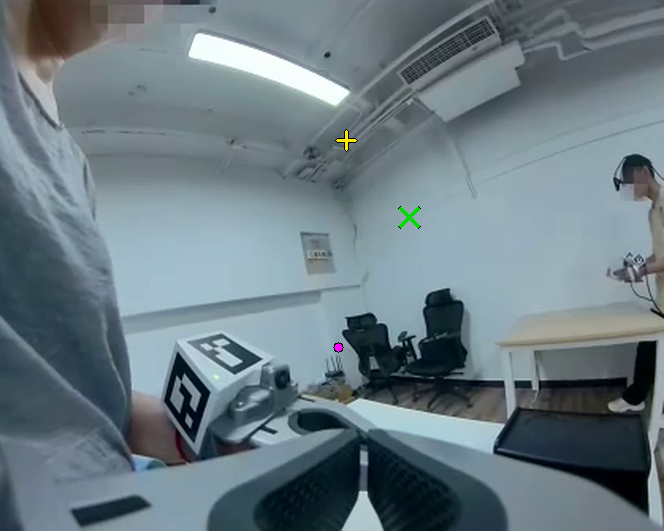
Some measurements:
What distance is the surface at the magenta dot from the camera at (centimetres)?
294
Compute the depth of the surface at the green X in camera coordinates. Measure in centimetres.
279
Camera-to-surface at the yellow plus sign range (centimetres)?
270
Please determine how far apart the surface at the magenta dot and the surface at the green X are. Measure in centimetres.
185
